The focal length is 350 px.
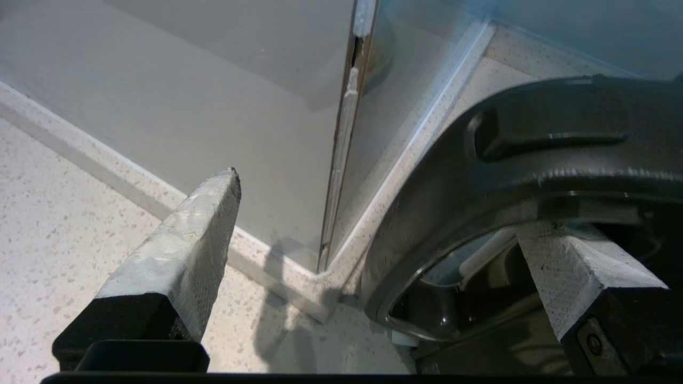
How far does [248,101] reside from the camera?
13.5 cm

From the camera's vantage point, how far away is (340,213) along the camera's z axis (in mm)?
177

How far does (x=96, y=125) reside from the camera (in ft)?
0.82

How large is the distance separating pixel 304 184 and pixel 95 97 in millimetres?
164

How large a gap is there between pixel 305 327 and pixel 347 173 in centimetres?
15.6

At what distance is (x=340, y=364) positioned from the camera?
246 mm

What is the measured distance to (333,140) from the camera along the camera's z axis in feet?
0.40

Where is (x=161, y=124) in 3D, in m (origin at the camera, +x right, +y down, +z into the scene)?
(-0.101, -0.041, 0.193)

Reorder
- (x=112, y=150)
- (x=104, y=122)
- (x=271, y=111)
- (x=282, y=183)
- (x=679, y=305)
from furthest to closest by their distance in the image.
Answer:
(x=112, y=150), (x=104, y=122), (x=282, y=183), (x=271, y=111), (x=679, y=305)

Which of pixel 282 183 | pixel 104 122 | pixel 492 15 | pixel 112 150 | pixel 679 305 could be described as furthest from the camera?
pixel 492 15

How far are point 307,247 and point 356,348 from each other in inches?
3.82

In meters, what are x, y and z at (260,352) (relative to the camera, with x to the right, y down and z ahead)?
(-0.057, 0.109, 0.244)

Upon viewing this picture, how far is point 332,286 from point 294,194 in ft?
0.30

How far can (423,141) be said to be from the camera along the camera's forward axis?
0.32 meters

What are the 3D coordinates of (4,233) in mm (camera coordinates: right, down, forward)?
(-264, 28, 269)

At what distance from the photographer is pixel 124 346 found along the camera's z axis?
0.06 metres

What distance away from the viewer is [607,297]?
0.241 ft

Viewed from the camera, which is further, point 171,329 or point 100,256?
point 100,256

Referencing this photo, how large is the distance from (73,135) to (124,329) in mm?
285

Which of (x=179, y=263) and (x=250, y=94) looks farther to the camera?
(x=250, y=94)

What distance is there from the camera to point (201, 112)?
16.0 centimetres

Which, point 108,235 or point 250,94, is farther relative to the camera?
point 108,235

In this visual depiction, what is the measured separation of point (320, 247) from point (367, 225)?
6.8cm
